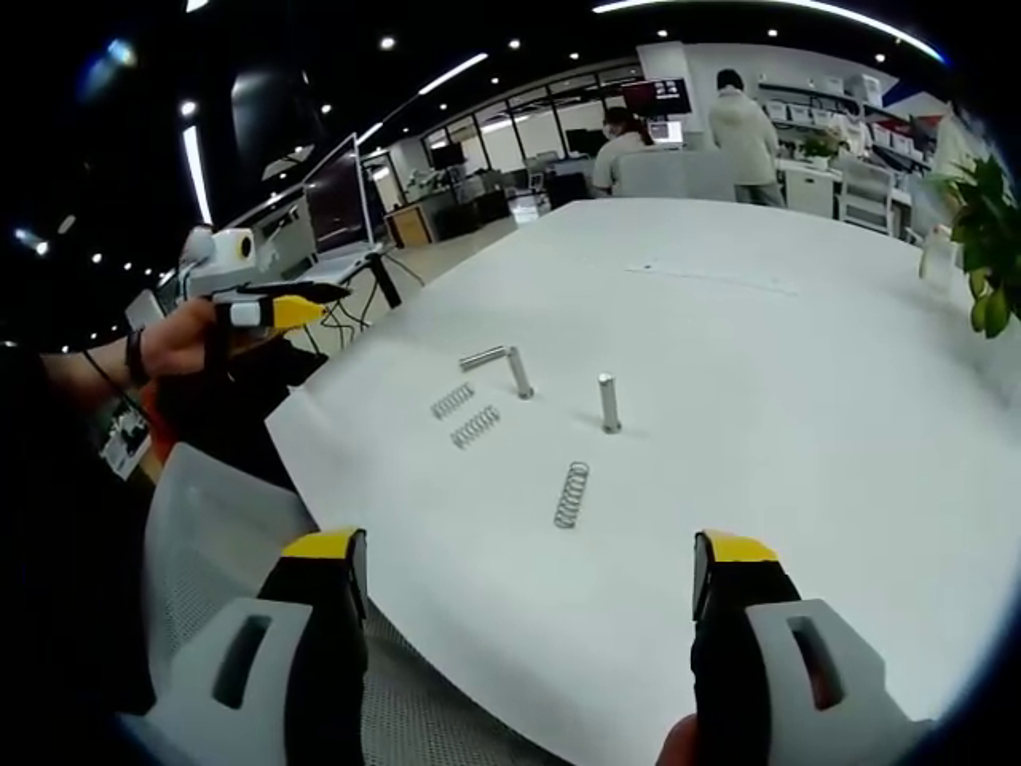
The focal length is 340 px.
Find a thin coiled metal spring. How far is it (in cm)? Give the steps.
Pixel: (463, 391)
Opposite edges: (435, 414), (471, 388)
Apparent span = √((471 - 435)² + (414 - 388)²) = 44 px
Actual span ≈ 5.2 cm
Depth = focal length × actual span / apparent span = 340 × 5.2 / 44 = 40.2 cm
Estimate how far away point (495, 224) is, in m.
4.649
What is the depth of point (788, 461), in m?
0.206
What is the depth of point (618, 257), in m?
0.585
